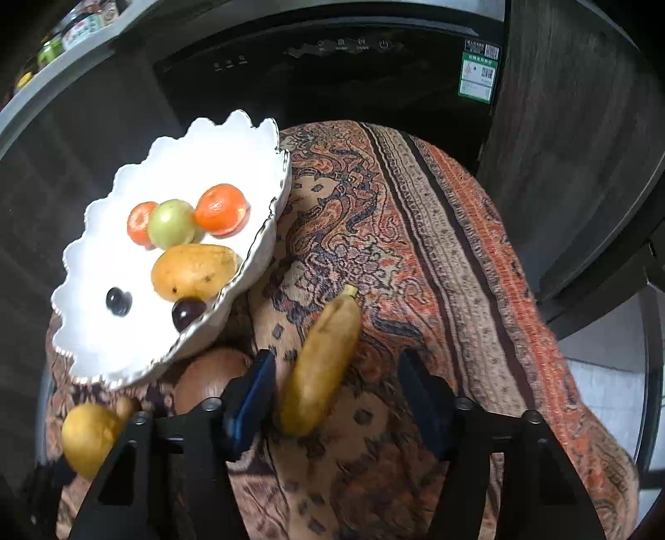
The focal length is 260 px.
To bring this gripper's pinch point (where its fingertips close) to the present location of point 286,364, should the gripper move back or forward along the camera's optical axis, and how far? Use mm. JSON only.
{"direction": "forward", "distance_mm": 26}

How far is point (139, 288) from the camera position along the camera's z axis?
0.656 ft

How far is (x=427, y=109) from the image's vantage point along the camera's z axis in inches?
10.79

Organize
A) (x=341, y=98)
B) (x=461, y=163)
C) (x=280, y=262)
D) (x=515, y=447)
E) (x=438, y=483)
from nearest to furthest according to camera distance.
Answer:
(x=515, y=447) → (x=438, y=483) → (x=280, y=262) → (x=341, y=98) → (x=461, y=163)

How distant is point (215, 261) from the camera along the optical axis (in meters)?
0.16

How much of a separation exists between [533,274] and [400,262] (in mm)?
519

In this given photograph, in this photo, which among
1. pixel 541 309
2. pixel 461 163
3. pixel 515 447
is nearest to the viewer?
pixel 515 447

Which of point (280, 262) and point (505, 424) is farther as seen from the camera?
point (280, 262)

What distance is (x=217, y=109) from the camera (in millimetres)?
362

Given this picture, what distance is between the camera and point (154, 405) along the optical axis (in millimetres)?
153

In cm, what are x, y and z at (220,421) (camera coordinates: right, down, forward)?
(-3.8, 4.4, 6.9)

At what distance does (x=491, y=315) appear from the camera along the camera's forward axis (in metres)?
0.15

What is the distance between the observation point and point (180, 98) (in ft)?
1.11

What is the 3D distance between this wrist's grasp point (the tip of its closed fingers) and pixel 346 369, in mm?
17

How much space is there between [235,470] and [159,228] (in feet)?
0.65

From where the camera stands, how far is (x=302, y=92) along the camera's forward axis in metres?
0.31

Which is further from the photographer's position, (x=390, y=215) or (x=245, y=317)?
(x=390, y=215)

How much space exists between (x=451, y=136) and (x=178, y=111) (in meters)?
0.53

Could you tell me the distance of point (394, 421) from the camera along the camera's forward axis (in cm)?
13.3

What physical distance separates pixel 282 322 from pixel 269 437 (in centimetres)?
7.9

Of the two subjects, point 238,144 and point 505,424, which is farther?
point 238,144

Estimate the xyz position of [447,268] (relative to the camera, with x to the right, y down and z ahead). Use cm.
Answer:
(8.2, -1.2, 17.6)

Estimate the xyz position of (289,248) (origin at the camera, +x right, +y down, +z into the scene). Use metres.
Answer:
(-0.037, -0.030, 0.200)

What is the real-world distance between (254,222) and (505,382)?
22.4cm

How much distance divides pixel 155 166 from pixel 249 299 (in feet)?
0.74

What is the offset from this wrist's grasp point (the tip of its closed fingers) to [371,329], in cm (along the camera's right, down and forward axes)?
(2.2, -0.8, 3.5)

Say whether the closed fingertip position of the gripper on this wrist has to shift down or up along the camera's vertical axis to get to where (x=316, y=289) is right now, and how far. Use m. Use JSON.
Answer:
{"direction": "up", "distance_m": 0.034}
